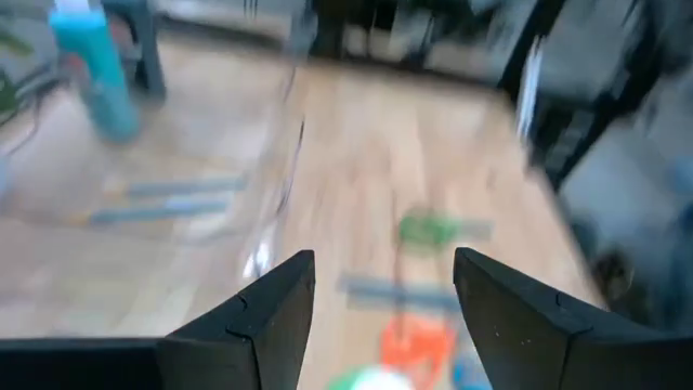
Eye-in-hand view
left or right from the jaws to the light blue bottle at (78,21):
left
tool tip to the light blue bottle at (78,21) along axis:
286 millimetres
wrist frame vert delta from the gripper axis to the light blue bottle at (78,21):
up: 103 millimetres
